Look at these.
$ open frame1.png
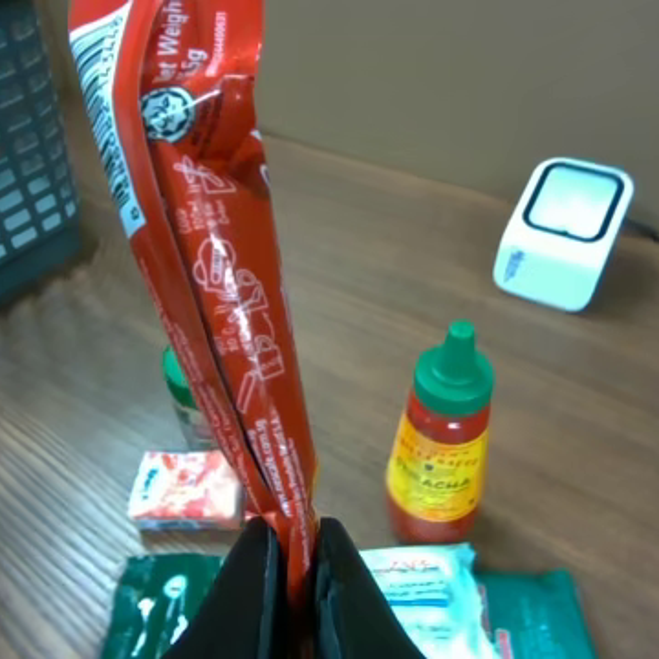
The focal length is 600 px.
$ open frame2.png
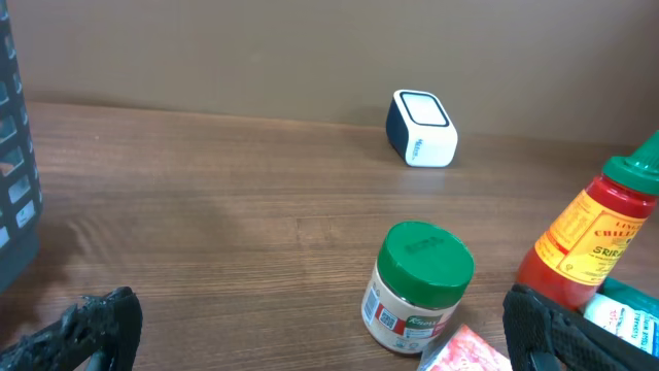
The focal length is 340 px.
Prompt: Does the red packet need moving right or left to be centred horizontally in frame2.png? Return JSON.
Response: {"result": "left"}

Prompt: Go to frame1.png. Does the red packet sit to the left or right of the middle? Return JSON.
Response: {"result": "left"}

